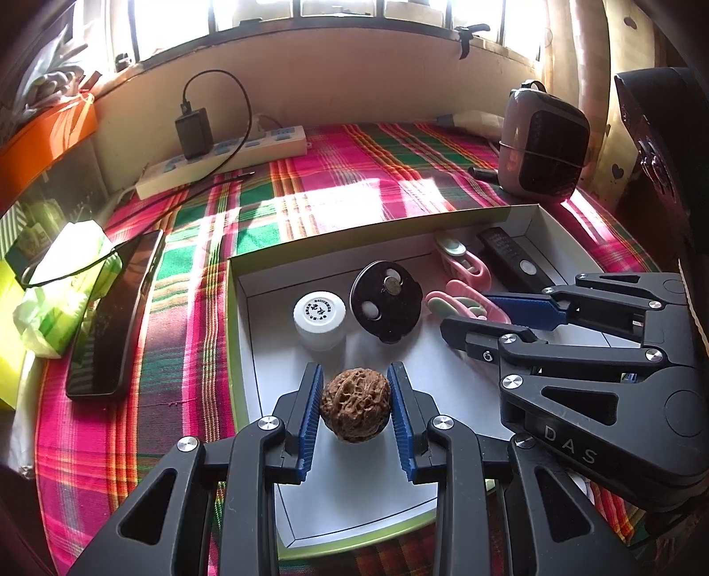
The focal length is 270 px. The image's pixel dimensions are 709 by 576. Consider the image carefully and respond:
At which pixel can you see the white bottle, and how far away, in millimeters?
(319,317), 135 millimeters

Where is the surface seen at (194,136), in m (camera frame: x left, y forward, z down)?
(0.213, 0.268, -0.220)

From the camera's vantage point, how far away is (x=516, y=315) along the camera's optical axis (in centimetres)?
13.3

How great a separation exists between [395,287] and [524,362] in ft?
0.24

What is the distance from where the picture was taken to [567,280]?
6.86 inches

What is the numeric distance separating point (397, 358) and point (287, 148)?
30.0cm

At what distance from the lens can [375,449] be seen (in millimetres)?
112

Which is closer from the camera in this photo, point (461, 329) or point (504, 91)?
point (461, 329)

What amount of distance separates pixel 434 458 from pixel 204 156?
0.40 m

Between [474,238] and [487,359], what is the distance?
0.11 m

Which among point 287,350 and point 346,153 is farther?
point 346,153

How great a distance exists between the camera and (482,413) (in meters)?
0.12

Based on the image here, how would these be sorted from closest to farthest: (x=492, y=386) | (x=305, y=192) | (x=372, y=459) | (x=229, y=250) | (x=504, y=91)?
(x=372, y=459)
(x=492, y=386)
(x=229, y=250)
(x=305, y=192)
(x=504, y=91)

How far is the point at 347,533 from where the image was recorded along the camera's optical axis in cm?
8.7

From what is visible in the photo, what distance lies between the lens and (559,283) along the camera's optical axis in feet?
0.58

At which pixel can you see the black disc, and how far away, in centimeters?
(386, 306), 14.0 centimeters

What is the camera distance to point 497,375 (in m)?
0.13

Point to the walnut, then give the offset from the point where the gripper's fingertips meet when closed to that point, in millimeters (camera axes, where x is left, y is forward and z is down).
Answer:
(356, 404), offset (-1, -31, 5)

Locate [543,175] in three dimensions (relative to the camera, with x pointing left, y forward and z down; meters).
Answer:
(-0.209, 0.227, -0.140)

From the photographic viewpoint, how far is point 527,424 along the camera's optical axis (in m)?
0.07
